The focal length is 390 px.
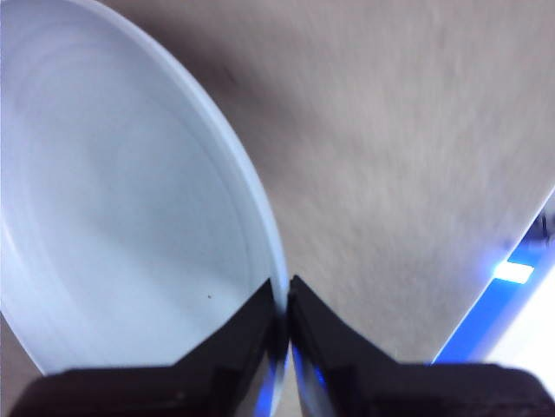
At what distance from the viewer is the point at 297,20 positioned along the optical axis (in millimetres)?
321

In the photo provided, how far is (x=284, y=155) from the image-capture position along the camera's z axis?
316 mm

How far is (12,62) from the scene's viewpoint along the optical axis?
0.153 metres

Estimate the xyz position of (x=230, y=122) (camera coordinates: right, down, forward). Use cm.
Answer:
(-4.4, -7.2, 32.4)

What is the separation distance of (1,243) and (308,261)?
199mm

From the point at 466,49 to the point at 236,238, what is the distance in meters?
0.256

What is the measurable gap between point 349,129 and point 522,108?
0.423 feet

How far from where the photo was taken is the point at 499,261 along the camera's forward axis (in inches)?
11.67

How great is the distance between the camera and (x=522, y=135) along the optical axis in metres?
0.297

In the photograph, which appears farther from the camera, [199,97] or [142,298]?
[142,298]

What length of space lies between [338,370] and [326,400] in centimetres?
1.1

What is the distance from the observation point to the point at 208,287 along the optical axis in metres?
0.165

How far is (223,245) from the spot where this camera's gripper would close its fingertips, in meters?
0.044

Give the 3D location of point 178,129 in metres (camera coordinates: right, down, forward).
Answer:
(-0.039, -0.029, 0.144)

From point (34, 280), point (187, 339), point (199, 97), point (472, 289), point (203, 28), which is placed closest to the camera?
point (199, 97)

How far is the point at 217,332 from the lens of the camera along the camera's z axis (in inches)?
3.64

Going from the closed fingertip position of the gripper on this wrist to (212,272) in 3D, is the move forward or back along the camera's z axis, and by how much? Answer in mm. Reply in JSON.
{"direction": "forward", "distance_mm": 39}

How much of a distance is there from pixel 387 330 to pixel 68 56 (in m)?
0.271

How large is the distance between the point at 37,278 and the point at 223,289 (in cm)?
10.2

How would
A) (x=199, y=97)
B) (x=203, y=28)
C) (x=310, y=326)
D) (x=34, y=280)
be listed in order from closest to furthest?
(x=310, y=326) < (x=199, y=97) < (x=34, y=280) < (x=203, y=28)

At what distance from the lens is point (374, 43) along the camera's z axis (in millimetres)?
312

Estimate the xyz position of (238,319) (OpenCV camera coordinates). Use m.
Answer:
(-0.011, 0.028, 0.099)

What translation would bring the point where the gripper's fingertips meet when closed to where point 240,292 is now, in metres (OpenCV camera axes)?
(-0.018, 0.003, 0.033)

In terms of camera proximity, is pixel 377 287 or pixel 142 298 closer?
pixel 142 298

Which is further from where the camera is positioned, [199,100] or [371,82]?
[371,82]

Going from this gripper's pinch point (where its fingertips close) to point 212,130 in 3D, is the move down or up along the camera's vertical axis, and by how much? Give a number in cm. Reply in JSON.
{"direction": "up", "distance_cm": 5.7}

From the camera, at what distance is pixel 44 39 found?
143 millimetres
